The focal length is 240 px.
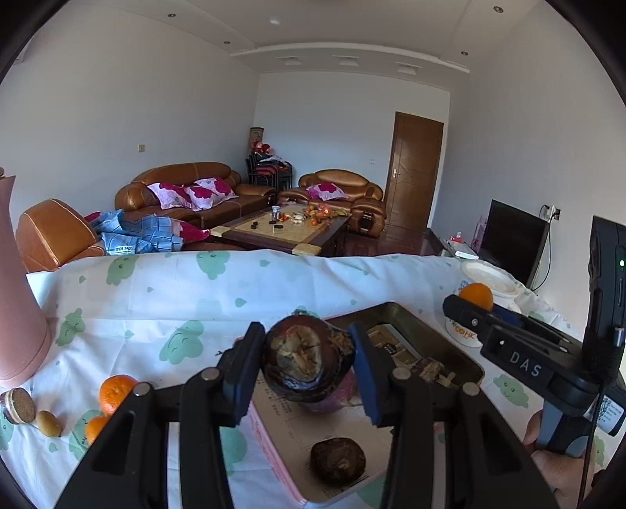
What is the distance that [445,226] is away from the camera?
3.279 m

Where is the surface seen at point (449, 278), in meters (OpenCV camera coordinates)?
(0.246, 0.018, 0.358)

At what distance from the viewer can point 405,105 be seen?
10.608 ft

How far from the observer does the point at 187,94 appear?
2.287 metres

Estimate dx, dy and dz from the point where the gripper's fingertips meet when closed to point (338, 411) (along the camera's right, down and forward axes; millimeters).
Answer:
(29, 92, 53)

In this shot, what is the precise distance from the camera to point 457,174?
2.885 metres

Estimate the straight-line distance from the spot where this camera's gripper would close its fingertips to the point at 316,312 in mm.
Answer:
168

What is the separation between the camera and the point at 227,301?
0.276m

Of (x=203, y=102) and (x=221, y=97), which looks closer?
(x=203, y=102)

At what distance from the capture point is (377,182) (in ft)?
12.819

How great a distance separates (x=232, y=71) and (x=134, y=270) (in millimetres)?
4300

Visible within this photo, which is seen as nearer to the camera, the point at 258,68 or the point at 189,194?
the point at 189,194

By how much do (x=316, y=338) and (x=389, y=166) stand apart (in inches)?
171.03

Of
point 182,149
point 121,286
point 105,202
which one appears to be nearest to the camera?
point 121,286

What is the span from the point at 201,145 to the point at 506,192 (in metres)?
3.851

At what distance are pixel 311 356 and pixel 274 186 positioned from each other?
3.975m

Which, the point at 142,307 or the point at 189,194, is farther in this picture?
the point at 189,194

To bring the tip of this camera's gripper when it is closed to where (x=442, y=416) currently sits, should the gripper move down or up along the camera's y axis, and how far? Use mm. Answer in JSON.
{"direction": "down", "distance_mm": 17}

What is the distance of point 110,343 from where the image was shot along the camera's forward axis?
0.199 metres

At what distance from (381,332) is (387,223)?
422.7cm

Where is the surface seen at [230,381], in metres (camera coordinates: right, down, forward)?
(-0.026, 0.039, 0.074)

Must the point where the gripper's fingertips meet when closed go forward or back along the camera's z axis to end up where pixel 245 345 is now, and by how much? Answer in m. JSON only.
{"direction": "back", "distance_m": 0.035}

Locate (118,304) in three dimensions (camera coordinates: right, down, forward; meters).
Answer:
(-0.235, 0.046, 0.230)

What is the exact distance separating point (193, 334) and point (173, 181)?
8.799 ft

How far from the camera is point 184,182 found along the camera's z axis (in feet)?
7.990

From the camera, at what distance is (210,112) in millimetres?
2820

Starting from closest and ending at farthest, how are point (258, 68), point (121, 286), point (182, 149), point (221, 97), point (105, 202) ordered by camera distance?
point (121, 286)
point (105, 202)
point (182, 149)
point (221, 97)
point (258, 68)
